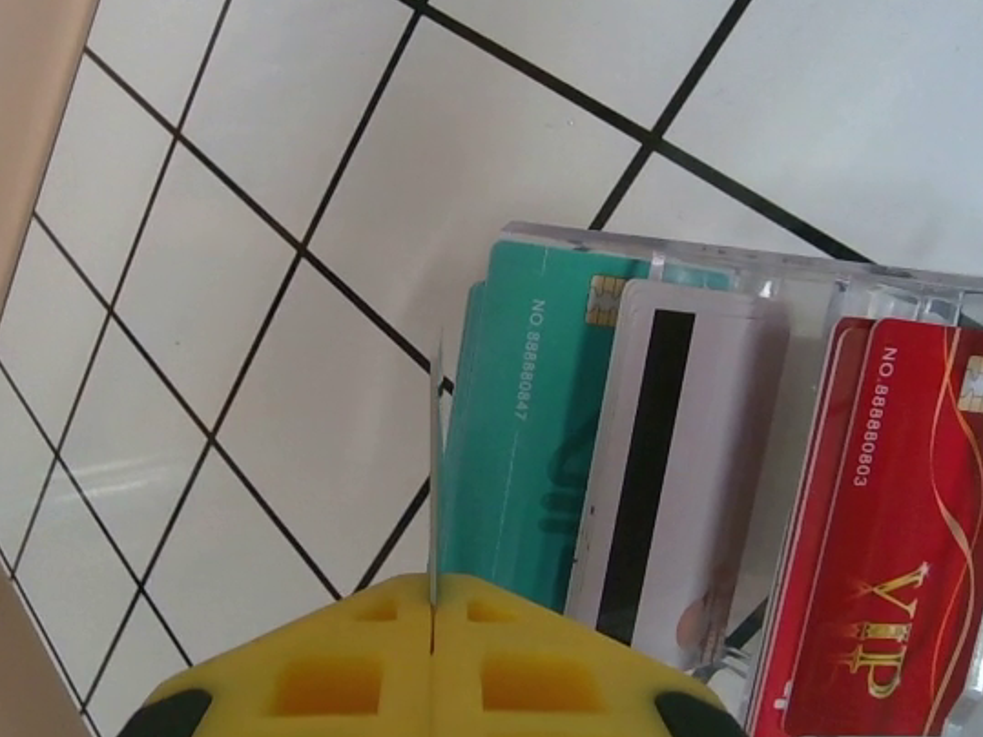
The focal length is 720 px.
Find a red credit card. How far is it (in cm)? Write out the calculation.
Position in the image: (923, 482)
Edge pixels: (868, 734), (961, 329)
Size in the image = √((961 - 868)² + (734 - 329)²) = 416 px
Actual size ≈ 8.3 cm
Depth = focal length · actual size / size in the image = 720 · 8.3 / 416 = 14.4 cm
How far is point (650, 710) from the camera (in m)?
0.061
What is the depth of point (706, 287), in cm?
14.9
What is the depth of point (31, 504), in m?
0.426
